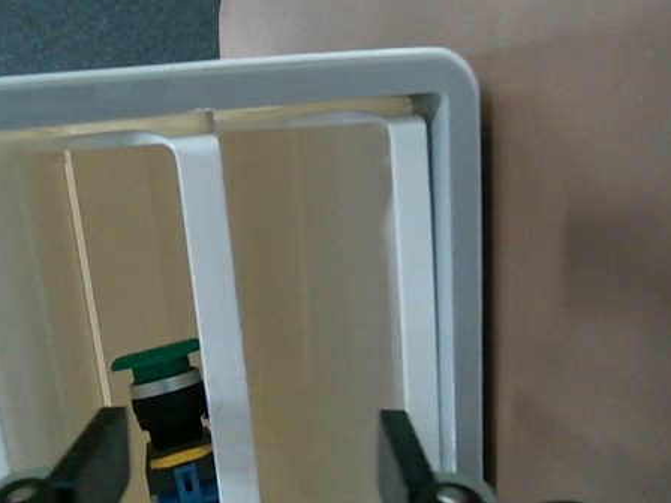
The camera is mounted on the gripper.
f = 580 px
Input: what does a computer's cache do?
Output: It keeps frequently used data close at hand so it can be accessed faster.
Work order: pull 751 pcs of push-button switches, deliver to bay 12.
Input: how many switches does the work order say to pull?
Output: The work order says to pull 751 pcs.
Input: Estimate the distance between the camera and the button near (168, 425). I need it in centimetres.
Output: 21.6
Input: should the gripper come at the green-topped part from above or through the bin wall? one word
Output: Above
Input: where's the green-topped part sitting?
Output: inside the left compartment of the bin
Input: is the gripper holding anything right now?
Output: No, the jaws are open and not holding anything.
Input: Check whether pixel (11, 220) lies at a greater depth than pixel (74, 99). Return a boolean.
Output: True
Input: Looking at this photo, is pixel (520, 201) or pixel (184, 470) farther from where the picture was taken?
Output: pixel (184, 470)
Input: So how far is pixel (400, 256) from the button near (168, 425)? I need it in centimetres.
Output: 10.8
